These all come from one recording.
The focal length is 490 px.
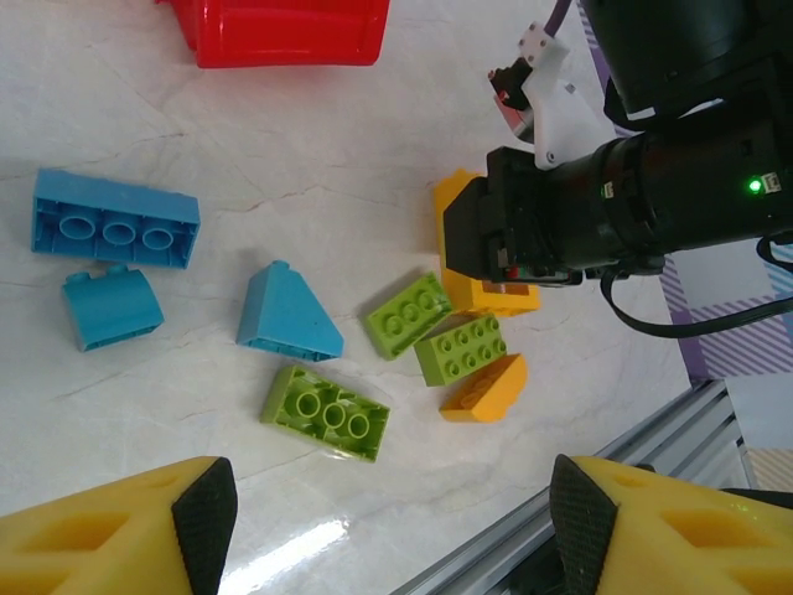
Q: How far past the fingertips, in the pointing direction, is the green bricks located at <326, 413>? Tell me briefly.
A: Looks like 14.5 centimetres.
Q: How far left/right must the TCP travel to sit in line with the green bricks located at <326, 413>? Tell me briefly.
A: Something like 3.5 centimetres to the left.
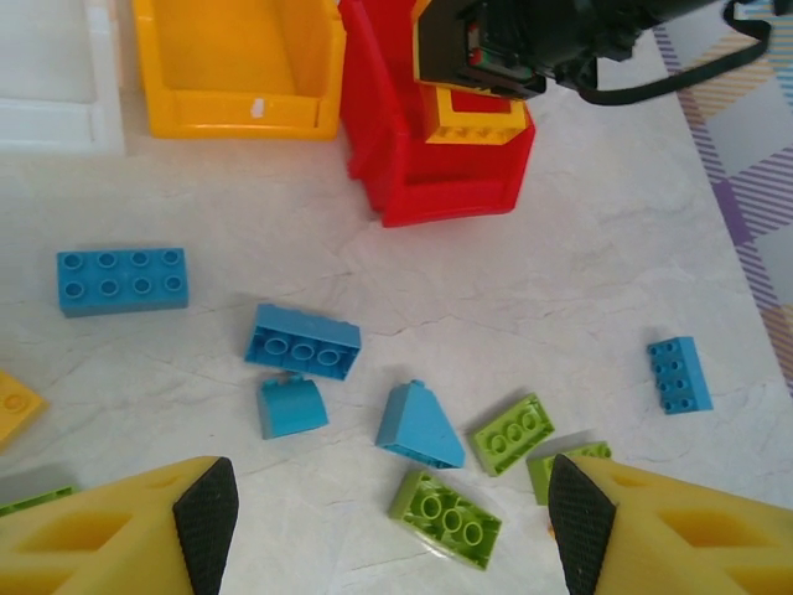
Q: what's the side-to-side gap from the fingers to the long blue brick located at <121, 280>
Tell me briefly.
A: 14.6 centimetres to the left, roughly.
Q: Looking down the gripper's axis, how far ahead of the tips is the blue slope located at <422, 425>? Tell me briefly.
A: 16.3 centimetres along the approach axis.
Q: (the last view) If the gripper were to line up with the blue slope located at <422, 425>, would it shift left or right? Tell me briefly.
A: Right, I think.
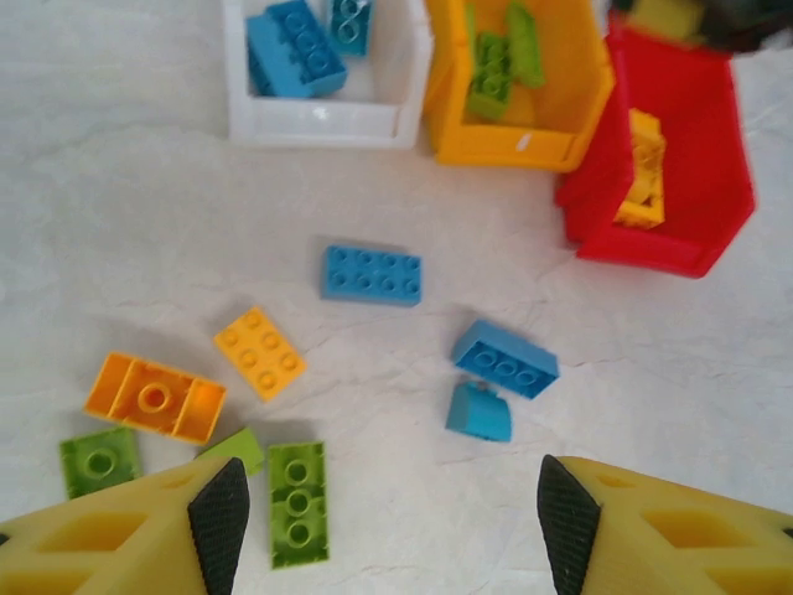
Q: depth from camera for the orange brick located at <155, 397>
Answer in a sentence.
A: That's 24.1 centimetres.
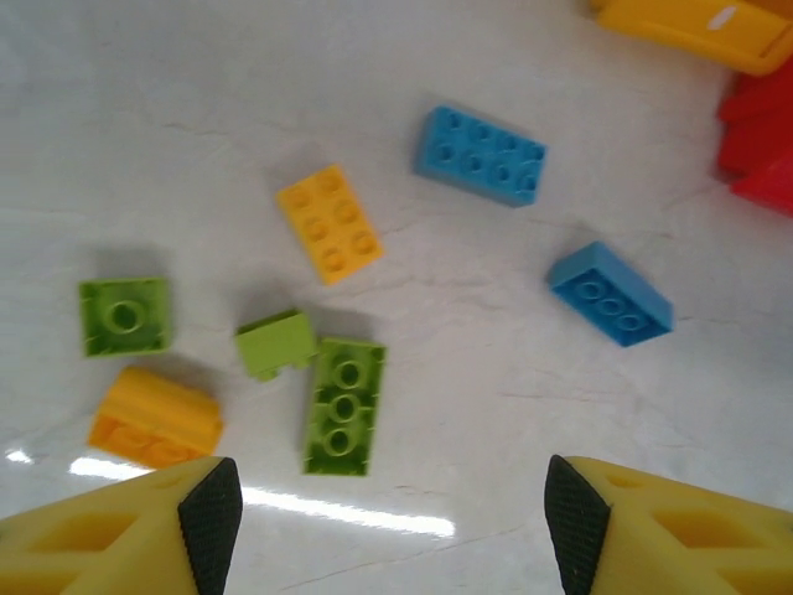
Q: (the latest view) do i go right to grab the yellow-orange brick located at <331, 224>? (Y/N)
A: N
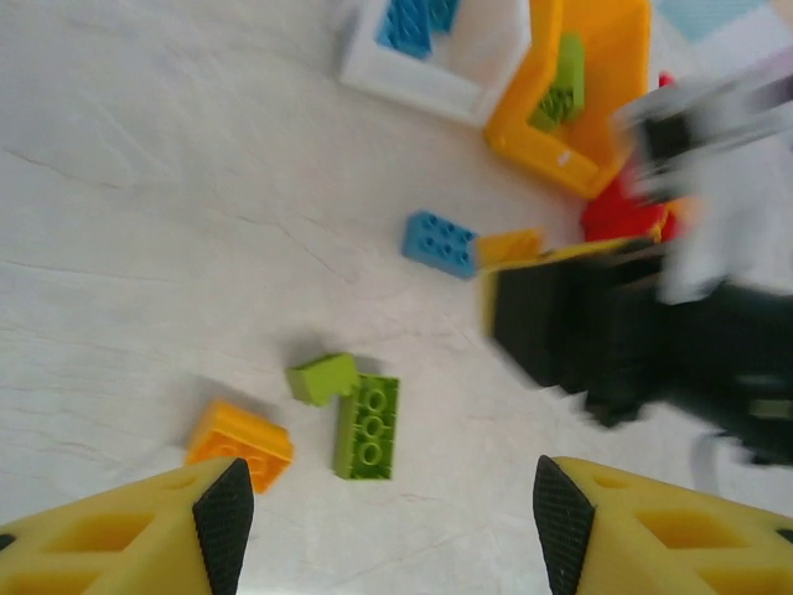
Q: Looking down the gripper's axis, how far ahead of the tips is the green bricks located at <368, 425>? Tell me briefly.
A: About 17.2 centimetres.
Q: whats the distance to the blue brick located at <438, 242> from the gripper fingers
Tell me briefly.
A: approx 26.7 centimetres
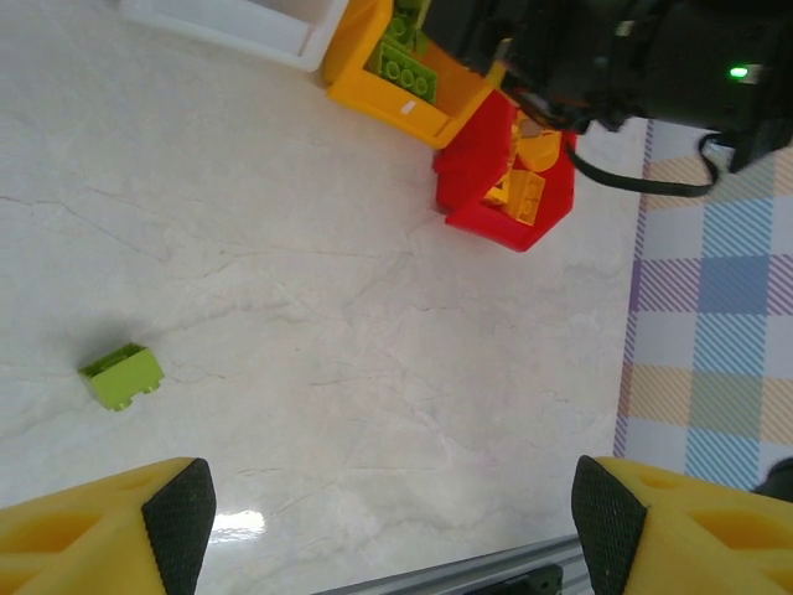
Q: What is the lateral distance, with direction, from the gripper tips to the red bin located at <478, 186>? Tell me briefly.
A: Just about 7.3 centimetres to the right.
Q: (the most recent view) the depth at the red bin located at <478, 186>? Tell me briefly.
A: Close to 40.0 centimetres.
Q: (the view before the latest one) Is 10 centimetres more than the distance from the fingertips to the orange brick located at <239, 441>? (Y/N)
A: N
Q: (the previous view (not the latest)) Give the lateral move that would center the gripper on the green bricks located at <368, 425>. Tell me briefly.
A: Just about 1.3 centimetres to the left.
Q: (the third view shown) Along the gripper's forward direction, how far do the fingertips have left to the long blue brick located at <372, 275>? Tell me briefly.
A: 21.9 centimetres along the approach axis.
